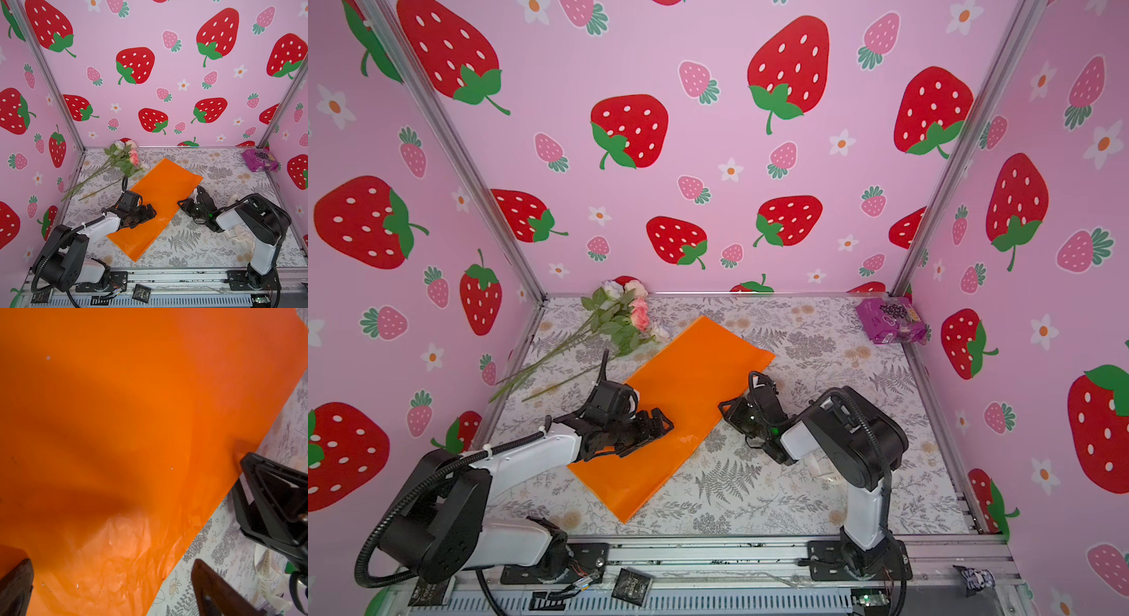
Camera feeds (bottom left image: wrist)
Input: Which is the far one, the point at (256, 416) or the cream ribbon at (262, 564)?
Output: cream ribbon at (262, 564)
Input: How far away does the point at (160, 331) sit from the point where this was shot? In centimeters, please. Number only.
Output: 12.0
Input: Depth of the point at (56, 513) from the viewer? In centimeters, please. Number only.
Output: 8.7
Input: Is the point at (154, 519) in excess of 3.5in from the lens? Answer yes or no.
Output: Yes
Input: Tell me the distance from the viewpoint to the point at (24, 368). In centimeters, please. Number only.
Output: 6.9
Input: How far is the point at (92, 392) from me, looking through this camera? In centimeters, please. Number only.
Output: 9.3
